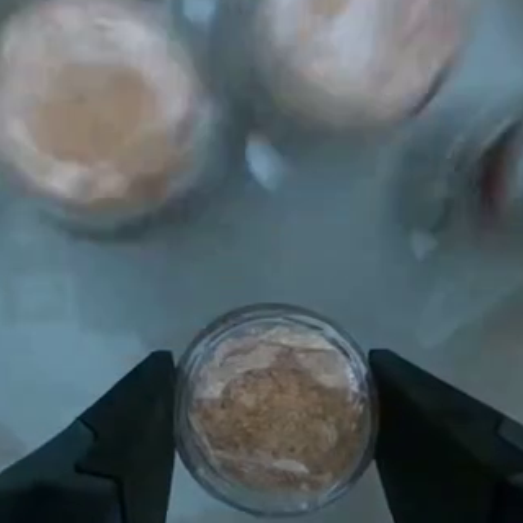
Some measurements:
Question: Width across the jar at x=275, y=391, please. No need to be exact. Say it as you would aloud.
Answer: Thirty-five millimetres.

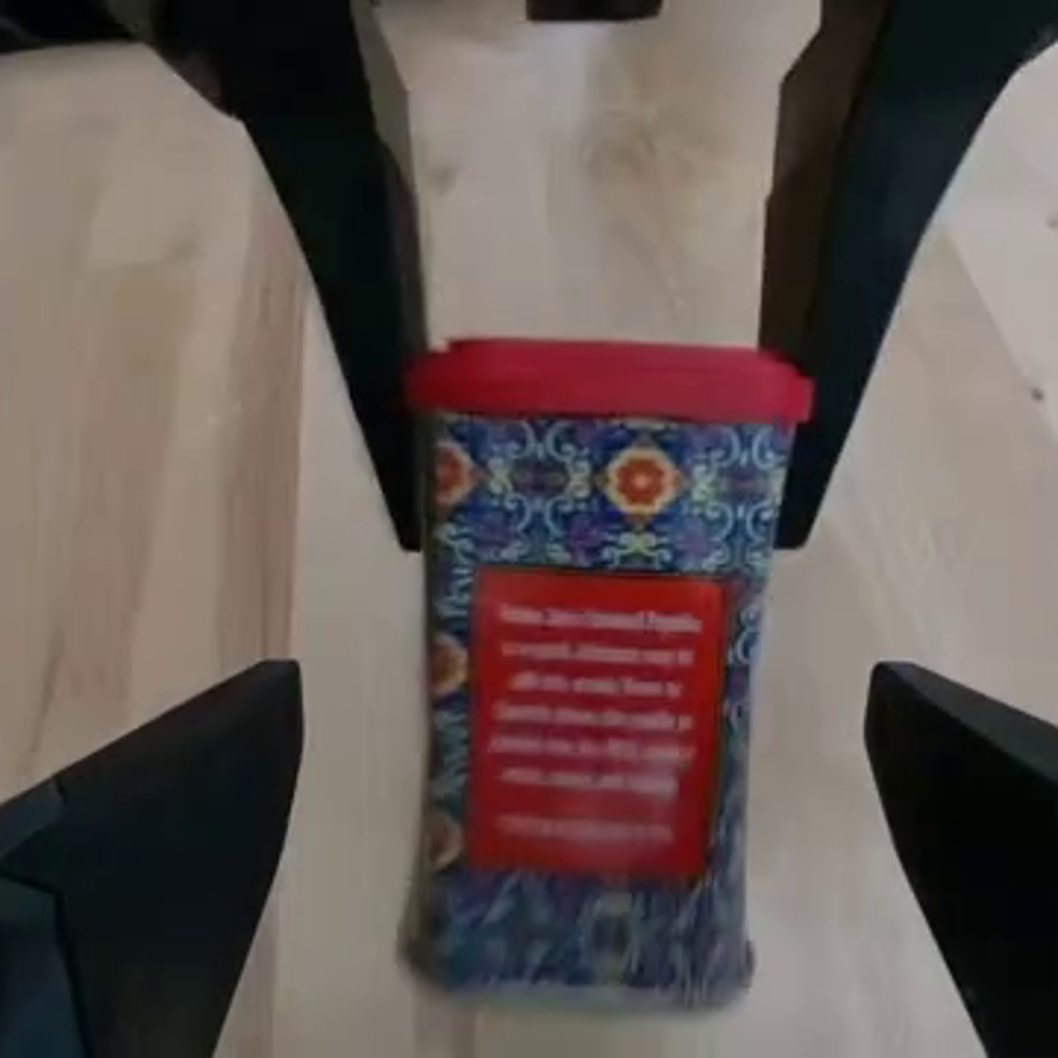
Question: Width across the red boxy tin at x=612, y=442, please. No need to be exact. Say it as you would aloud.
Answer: Thirty-eight millimetres.

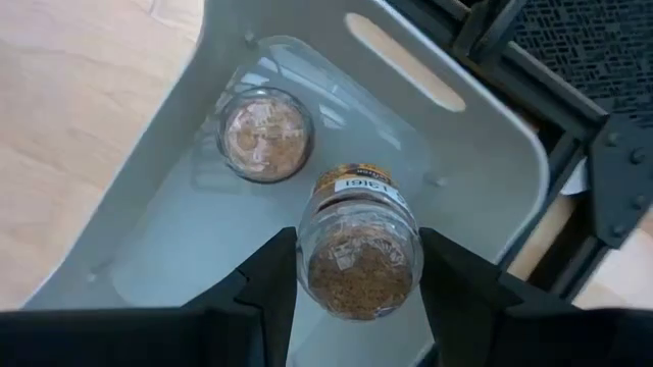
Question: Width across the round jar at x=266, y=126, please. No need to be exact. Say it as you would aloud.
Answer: Thirty-six millimetres.

